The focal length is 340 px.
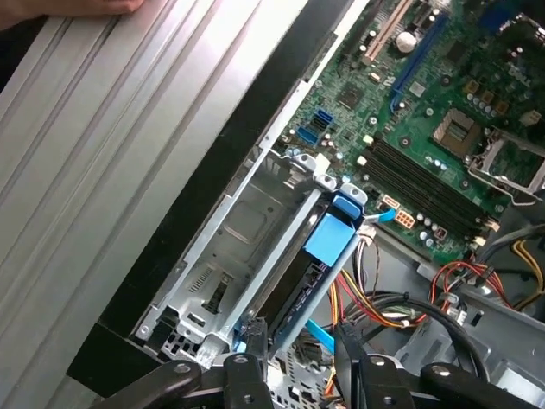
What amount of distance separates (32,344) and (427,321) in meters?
0.404

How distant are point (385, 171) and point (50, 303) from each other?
1.235 feet

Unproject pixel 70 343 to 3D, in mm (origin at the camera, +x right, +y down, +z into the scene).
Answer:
(-217, 149, 361)

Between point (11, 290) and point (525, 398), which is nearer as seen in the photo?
point (525, 398)

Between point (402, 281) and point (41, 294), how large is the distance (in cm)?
38.6

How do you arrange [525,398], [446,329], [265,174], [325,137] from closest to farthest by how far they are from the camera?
[525,398]
[446,329]
[325,137]
[265,174]

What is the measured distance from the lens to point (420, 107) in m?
0.347

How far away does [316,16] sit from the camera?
18.8 centimetres

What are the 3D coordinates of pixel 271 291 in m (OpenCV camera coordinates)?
(-0.001, 0.053, 0.209)

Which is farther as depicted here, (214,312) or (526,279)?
(526,279)

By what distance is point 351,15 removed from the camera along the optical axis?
194mm

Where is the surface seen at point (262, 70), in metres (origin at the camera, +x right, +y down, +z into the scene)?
(-0.005, -0.073, 0.187)

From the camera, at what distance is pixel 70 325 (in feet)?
1.184

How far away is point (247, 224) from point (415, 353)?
201 millimetres

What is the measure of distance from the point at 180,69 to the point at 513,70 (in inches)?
13.57

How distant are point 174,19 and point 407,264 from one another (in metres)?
0.356

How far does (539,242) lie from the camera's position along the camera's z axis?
36.0 cm

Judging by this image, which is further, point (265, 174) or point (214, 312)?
point (265, 174)

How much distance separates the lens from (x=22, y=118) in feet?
1.170

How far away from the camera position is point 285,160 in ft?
0.704

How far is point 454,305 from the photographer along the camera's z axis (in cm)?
32.4

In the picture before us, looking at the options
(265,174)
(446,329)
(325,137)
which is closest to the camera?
(446,329)

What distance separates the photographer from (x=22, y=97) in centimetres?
35.6
